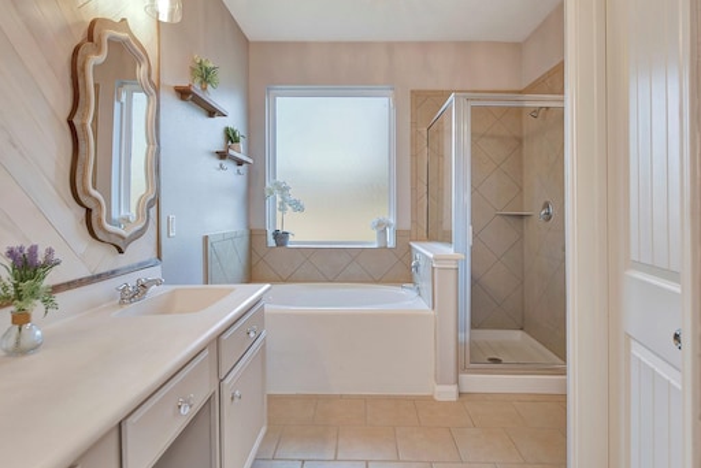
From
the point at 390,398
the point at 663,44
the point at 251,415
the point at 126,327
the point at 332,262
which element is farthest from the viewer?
the point at 332,262

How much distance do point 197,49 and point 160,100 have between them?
1.99 feet

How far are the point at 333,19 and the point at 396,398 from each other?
279 cm

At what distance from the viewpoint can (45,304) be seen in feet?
3.28

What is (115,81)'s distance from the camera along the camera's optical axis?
146 cm

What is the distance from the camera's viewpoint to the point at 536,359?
2.71 m

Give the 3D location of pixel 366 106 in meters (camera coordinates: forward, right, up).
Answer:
(3.48, 0.15, 1.19)

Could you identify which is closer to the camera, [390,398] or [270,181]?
[390,398]

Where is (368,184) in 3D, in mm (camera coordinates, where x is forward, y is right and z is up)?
(3536, 177, 470)

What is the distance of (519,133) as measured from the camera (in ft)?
9.02

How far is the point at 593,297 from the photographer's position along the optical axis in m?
1.28

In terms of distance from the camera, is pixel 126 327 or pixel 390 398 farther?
pixel 390 398

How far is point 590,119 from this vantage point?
125 centimetres

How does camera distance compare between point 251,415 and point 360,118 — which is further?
point 360,118

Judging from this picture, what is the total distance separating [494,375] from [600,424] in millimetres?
1290

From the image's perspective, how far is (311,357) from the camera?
2.52 m

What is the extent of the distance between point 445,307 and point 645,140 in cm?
160

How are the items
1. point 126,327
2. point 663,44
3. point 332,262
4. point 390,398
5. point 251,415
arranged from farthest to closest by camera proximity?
point 332,262 → point 390,398 → point 251,415 → point 126,327 → point 663,44

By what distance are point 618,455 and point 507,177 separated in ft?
6.44

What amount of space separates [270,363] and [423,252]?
1.29 meters

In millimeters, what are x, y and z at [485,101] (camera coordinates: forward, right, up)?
(2632, 956, 936)

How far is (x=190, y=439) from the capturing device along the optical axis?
49.8 inches

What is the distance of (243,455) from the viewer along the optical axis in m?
1.49
